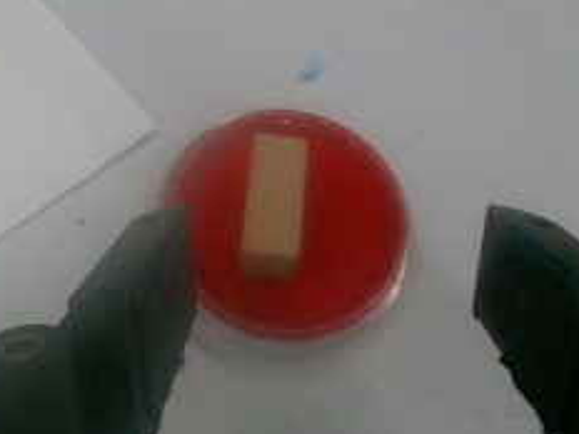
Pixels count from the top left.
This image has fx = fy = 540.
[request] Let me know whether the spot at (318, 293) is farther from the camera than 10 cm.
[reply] Yes.
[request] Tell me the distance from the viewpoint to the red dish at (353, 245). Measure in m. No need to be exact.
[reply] 0.17 m.
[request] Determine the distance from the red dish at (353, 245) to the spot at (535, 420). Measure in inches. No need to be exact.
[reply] 3 in.
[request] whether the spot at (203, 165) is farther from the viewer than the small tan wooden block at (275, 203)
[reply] Yes.
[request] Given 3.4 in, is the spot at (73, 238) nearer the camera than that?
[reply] No.
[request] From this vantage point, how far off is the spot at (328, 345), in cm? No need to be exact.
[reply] 17 cm.
